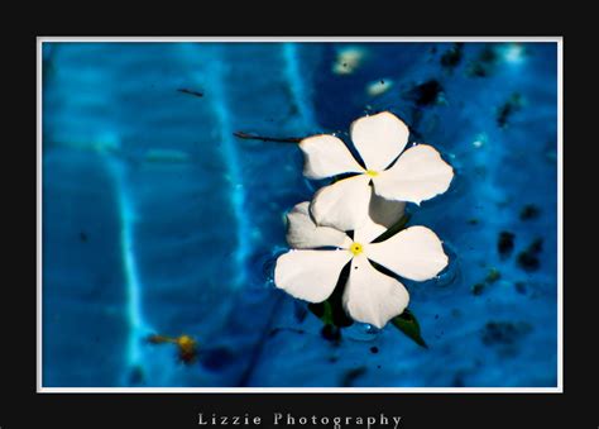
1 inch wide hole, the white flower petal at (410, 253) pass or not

yes

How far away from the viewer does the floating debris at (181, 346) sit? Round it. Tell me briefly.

I'd say 10 inches.

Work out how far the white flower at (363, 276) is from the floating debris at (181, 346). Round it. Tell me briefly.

About 2 inches apart.

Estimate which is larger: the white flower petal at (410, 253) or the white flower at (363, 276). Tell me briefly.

The white flower is the larger one.

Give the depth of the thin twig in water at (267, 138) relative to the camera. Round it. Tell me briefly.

I'd estimate 10 inches.

